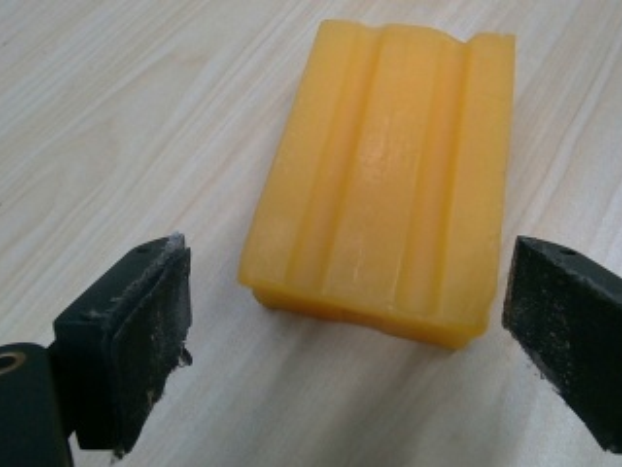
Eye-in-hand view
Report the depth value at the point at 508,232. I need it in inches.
5.8 inches, roughly.
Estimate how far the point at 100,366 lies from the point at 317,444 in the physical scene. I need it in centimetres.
Best guess: 8.5 centimetres.
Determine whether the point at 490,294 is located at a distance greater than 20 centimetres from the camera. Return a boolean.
false
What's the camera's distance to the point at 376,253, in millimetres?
120 millimetres or so.
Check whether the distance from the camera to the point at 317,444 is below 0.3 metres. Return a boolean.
true
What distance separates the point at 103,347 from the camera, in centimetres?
Around 6.3 centimetres.
